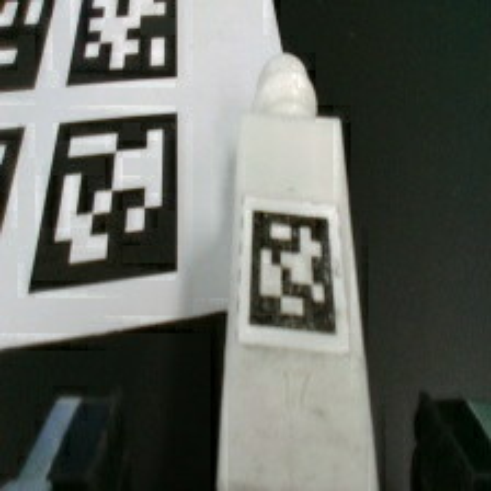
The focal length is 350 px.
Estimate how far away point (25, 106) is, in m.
0.147
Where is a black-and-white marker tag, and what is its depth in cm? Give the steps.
Location: (110, 202)
Endpoints: (47, 202), (176, 202)
Apparent size = 176 - 47 = 129 px
True size ≈ 4.7 cm
Distance = focal length * true size / apparent size = 350 * 4.7 / 129 = 12.8 cm
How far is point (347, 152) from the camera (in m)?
0.145
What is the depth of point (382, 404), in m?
0.104
